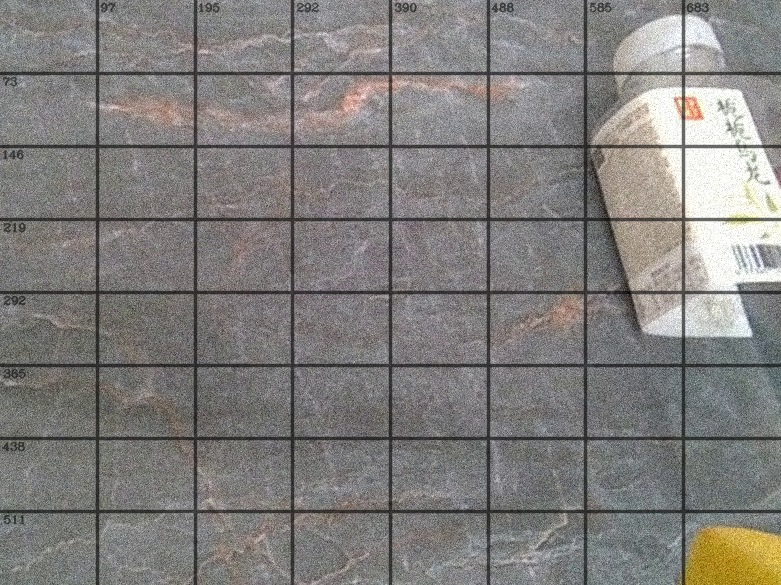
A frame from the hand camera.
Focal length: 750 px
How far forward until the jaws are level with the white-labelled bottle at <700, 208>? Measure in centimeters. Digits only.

17.3

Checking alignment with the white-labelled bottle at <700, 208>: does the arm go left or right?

right

